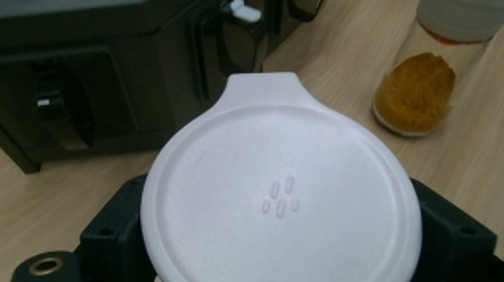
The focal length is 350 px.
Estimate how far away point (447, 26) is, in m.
0.270
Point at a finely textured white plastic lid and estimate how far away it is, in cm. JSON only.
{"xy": [281, 219], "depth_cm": 7.1}
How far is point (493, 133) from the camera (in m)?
0.403
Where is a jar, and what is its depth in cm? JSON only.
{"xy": [464, 10], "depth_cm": 25.4}
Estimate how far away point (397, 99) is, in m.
0.342
